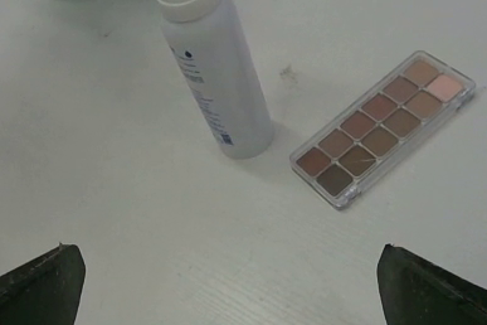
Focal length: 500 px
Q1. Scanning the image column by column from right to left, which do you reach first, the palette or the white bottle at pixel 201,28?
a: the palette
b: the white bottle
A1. a

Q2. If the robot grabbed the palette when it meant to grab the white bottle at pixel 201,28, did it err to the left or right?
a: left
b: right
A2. b

